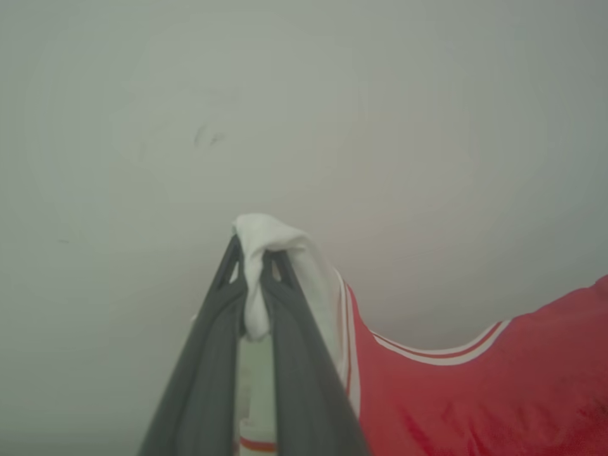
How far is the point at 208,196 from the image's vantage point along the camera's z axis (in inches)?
9.74

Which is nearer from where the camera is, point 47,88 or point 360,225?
point 47,88

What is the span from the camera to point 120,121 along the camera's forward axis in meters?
0.212

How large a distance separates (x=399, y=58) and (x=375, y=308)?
229mm

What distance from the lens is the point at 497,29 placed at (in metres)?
0.256

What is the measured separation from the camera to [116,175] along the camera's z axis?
0.225 m

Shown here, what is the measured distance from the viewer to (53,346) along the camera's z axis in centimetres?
26.9

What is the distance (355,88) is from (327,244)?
133 millimetres

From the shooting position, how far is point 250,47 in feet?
0.705

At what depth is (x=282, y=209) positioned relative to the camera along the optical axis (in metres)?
0.266

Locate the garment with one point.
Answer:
[500,392]

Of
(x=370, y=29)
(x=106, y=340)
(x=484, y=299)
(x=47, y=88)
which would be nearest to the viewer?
(x=47, y=88)

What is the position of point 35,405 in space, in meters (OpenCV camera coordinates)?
(-0.281, 0.189, 0.291)

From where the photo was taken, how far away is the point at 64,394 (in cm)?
29.3

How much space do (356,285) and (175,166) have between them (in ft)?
0.654

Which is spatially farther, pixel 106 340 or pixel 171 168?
pixel 106 340

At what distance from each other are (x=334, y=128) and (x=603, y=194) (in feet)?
0.983

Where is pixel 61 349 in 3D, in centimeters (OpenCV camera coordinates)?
(-23.2, 11.7, 27.2)
